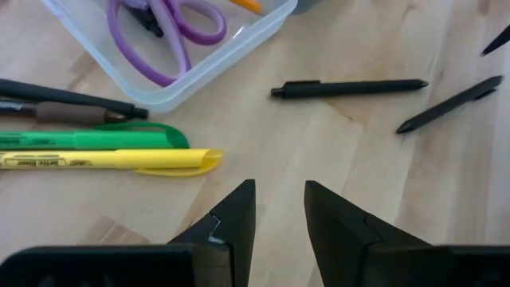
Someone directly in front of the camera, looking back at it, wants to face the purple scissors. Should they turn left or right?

right

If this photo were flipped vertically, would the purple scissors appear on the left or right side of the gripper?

left

